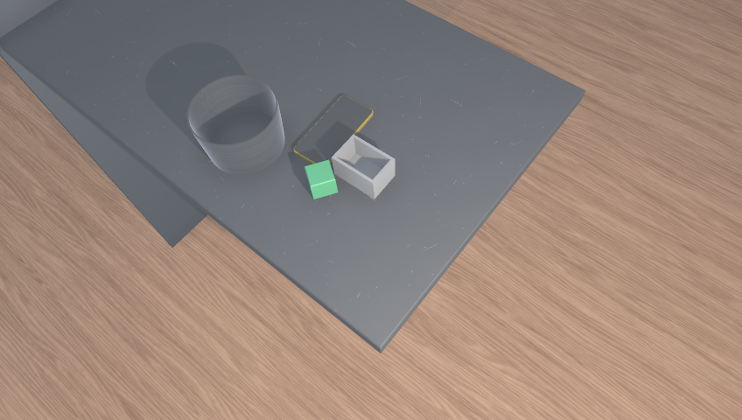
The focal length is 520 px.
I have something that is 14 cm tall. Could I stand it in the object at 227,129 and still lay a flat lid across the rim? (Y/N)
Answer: N
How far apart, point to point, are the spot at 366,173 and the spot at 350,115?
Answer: 12 cm
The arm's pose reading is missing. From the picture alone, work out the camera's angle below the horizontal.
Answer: 61°
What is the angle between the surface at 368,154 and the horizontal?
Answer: 90°
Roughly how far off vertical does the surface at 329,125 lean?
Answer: 90°
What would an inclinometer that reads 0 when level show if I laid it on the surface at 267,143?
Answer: 86°
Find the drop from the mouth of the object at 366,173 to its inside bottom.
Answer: 4 cm
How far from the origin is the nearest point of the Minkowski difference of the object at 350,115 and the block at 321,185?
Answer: 1 cm
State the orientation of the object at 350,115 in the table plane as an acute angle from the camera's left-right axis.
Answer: 55°
